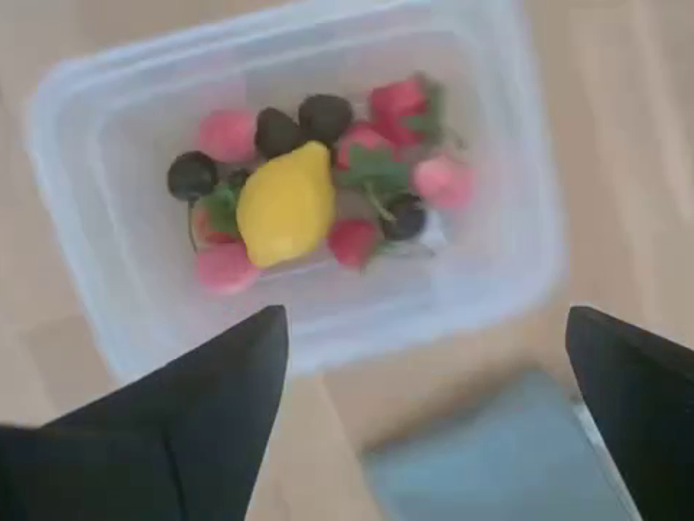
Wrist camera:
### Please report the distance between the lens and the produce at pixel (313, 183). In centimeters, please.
20.6 centimeters

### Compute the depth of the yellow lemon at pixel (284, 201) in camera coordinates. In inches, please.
8.1 inches

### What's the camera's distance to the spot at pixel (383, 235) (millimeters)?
227 millimeters

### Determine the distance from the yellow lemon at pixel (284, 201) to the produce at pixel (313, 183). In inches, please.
0.6 inches

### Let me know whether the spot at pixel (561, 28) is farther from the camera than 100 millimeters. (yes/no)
yes

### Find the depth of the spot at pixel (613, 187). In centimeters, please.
24.2 centimeters

